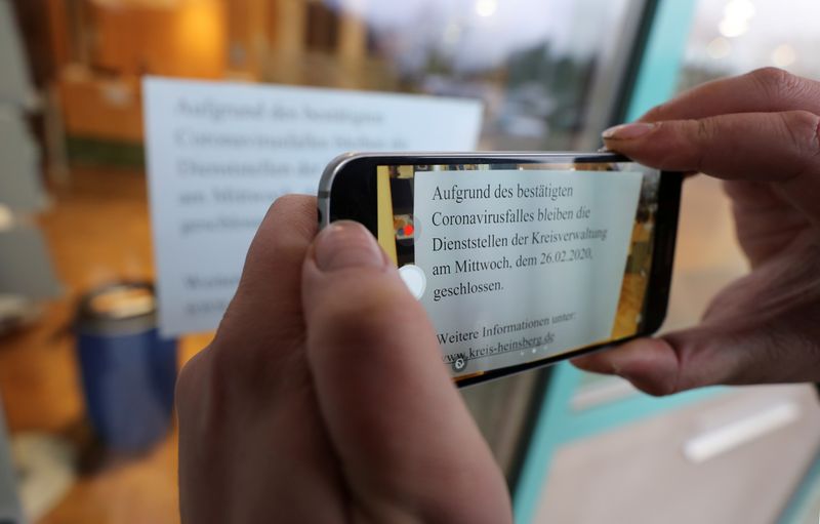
### Before I go further, how long is the printed paper notice, in inches? Say it as you would aloud.
Ten inches.

